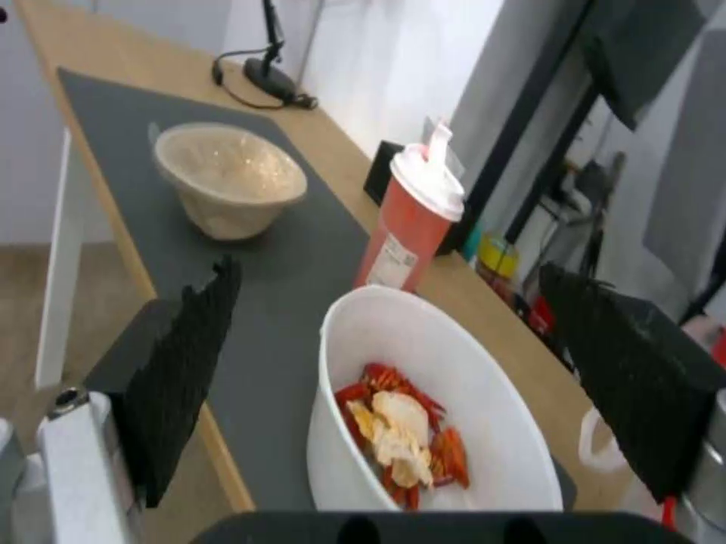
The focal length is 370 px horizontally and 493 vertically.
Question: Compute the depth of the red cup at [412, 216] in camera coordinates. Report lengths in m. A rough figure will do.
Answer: 0.38 m

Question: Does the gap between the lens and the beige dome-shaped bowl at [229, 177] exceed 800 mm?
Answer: No

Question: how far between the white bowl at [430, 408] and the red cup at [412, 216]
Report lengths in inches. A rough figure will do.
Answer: 6 in

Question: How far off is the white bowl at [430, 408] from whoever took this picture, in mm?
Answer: 403 mm

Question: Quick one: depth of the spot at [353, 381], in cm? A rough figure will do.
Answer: 41 cm

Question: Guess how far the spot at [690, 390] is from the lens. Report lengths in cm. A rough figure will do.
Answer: 7 cm

